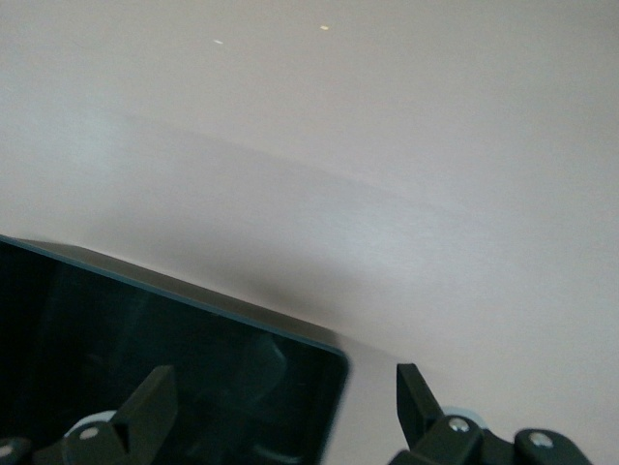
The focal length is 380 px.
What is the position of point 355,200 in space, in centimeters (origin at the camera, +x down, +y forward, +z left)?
(-3.4, 38.1, -4.4)

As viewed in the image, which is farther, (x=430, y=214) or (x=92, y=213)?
(x=92, y=213)

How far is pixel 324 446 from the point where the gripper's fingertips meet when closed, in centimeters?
15.8

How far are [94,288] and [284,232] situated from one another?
0.21 metres

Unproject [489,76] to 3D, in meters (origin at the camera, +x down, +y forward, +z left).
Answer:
(-0.159, 0.375, -0.180)

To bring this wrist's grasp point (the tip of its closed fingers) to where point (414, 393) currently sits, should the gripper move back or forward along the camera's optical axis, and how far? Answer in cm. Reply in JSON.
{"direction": "back", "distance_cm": 4.1}

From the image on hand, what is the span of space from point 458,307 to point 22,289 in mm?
431

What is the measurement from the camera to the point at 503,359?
0.36 metres

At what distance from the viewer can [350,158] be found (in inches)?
15.09

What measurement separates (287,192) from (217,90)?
134mm

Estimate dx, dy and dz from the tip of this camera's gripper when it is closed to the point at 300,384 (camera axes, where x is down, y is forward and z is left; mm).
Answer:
(91, 211, 1)

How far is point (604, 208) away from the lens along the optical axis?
36.0 cm

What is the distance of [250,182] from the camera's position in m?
0.39

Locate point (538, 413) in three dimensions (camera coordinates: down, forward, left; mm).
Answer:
(172, 356, -218)

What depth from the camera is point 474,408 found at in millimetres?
362

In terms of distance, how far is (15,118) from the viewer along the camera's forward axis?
16.36 inches

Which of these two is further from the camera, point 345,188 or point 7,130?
point 7,130

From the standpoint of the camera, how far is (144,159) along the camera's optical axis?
0.40 metres

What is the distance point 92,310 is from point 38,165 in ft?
0.57

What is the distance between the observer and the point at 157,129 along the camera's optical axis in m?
0.40

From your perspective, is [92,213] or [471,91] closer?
[471,91]

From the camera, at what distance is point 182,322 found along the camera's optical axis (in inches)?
15.27

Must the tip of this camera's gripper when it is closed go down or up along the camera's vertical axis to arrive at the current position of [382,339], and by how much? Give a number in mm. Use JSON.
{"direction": "down", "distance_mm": 45}

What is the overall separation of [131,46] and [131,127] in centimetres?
9.1

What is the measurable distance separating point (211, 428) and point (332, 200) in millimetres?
265
